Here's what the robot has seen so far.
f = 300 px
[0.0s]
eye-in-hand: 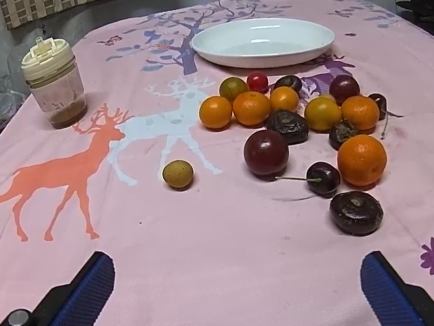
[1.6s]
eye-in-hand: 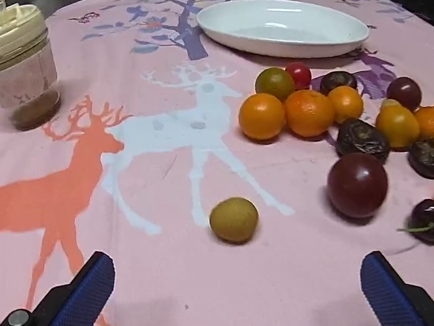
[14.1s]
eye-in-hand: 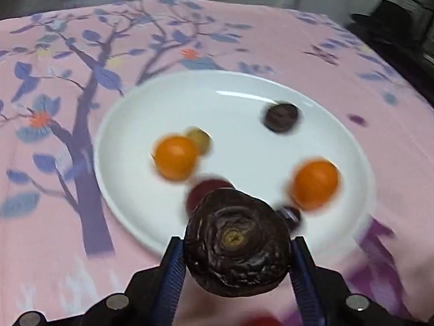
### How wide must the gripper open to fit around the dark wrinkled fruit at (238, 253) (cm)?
about 4 cm

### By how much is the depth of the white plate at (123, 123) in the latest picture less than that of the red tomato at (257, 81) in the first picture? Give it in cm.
12 cm

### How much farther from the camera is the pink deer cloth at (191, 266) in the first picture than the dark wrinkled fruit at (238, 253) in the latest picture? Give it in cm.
10 cm

